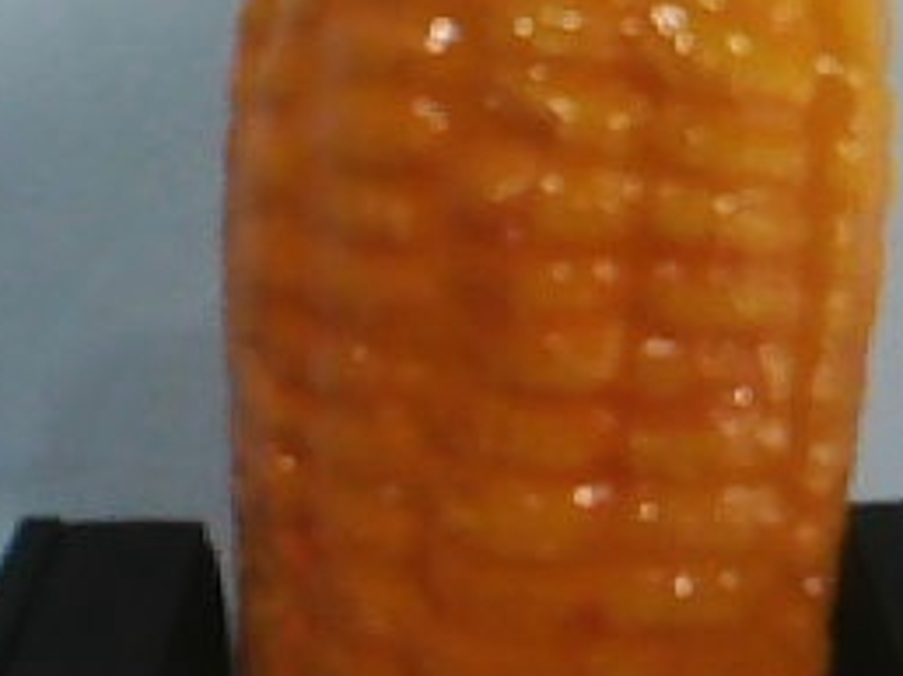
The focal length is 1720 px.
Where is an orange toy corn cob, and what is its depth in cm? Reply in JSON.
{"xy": [558, 152], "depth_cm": 9.3}
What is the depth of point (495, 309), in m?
0.094
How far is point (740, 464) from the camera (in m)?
0.097
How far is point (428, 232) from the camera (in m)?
0.095
